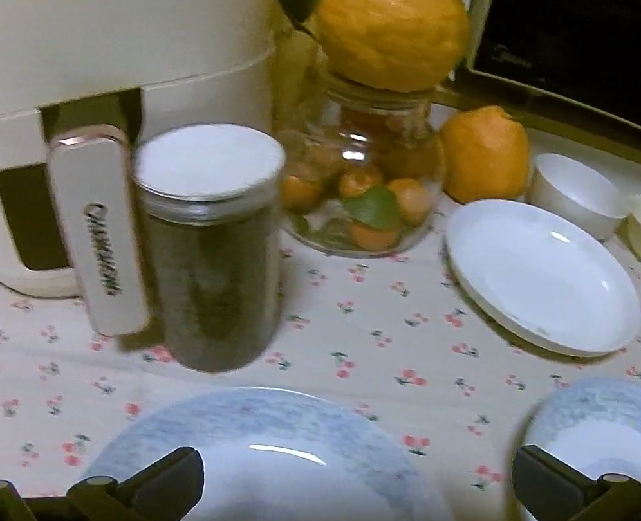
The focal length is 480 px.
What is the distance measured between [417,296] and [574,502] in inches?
9.24

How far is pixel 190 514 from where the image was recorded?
187 millimetres

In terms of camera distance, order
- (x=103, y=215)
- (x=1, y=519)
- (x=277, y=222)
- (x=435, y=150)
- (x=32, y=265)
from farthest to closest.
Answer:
(x=435, y=150) > (x=32, y=265) > (x=277, y=222) > (x=103, y=215) > (x=1, y=519)

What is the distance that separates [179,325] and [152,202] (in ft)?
0.24

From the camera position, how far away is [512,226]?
386 mm

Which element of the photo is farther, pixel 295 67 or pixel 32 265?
pixel 295 67

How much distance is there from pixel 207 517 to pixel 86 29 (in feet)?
0.76

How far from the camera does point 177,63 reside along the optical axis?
21.9 centimetres

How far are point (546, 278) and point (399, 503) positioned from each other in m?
0.24

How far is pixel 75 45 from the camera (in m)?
0.19

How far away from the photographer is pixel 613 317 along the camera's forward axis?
32.3 cm

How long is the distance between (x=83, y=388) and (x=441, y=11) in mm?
287

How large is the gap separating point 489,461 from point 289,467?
0.11 metres

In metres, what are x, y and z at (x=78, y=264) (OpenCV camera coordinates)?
(-0.112, -0.002, 0.202)

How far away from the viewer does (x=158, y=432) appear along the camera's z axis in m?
0.20

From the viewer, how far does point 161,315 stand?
0.790 feet

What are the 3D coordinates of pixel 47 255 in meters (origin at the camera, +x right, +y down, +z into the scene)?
(-0.162, -0.009, 0.253)

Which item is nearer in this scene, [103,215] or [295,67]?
[103,215]

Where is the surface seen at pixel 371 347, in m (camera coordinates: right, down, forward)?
(0.030, 0.052, 0.282)

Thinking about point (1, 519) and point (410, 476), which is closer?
point (1, 519)

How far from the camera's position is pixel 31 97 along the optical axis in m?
0.19

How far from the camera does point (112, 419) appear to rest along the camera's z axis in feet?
0.74

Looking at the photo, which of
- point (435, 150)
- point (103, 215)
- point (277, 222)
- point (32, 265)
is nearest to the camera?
point (103, 215)
